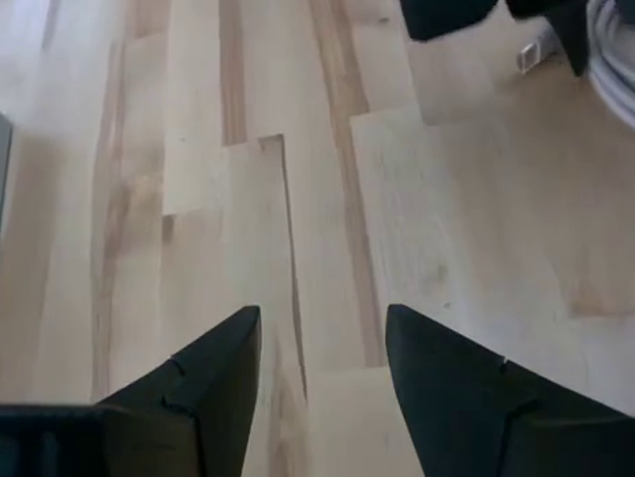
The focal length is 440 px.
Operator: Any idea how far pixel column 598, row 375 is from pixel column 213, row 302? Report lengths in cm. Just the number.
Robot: 20
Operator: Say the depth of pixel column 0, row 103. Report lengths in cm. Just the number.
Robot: 36
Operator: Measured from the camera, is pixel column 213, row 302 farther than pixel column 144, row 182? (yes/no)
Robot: No.
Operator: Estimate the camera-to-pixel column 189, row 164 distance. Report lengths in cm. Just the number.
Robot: 30
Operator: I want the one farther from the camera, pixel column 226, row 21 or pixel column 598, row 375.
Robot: pixel column 226, row 21
